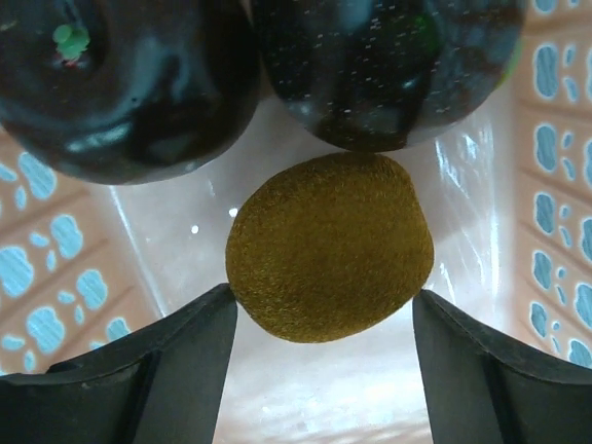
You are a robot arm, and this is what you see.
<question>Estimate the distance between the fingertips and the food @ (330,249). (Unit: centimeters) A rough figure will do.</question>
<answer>3cm</answer>
